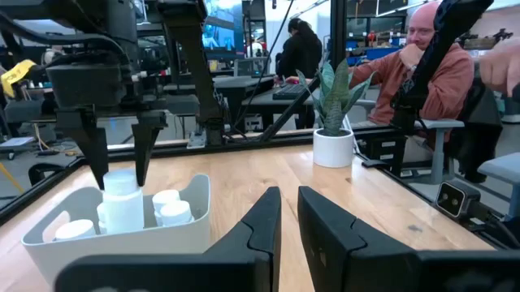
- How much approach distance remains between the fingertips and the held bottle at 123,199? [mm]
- Approximately 162 mm
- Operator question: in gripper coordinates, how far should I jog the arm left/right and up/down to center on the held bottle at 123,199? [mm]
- Left 169 mm, down 100 mm
